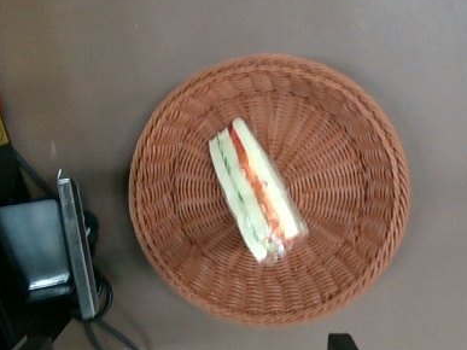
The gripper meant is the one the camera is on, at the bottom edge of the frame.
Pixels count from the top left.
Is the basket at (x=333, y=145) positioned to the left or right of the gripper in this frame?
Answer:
right
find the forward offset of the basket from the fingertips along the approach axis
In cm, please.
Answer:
36.2 cm
